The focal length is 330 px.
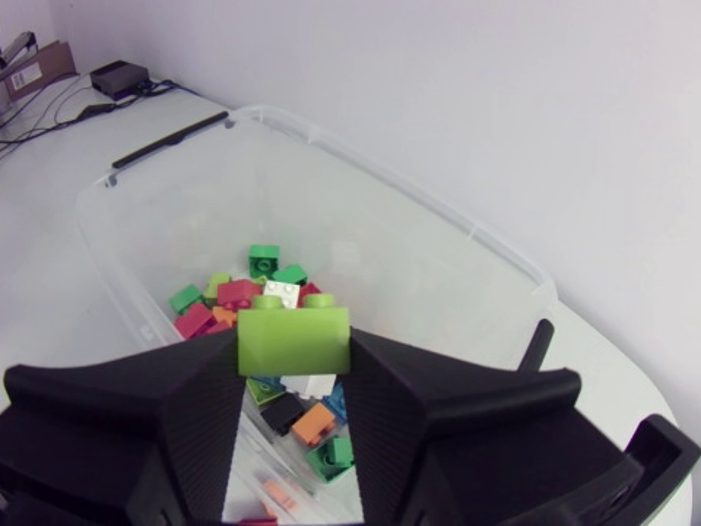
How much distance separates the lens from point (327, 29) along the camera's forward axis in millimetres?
391

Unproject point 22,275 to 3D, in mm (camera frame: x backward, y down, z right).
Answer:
(-293, 26, -450)

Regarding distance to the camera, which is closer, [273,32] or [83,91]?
[273,32]

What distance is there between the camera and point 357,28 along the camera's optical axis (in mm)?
367

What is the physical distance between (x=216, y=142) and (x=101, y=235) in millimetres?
131

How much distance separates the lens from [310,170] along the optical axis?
263 millimetres

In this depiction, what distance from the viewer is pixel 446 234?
21.4 centimetres

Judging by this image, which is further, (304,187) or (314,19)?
(314,19)

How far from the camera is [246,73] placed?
21.13 inches

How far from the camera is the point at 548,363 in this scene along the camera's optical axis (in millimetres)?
341

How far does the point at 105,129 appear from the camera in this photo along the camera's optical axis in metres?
0.532

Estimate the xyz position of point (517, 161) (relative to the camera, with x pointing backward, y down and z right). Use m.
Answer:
(-0.362, -0.120, 0.212)

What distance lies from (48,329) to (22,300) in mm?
81

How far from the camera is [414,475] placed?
0.159 ft

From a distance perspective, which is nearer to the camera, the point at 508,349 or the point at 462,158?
the point at 508,349

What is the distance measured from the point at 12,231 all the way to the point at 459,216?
0.633 meters

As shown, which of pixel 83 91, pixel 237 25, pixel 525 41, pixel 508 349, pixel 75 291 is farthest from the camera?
pixel 83 91

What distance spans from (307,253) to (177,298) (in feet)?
0.449

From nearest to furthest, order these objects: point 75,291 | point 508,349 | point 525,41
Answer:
point 508,349 → point 525,41 → point 75,291

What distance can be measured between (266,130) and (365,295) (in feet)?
0.561

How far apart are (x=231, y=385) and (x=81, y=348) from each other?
1.060 ft

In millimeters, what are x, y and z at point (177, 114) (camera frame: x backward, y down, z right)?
(-582, -315, -357)

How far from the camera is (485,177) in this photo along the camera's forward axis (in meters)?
0.404
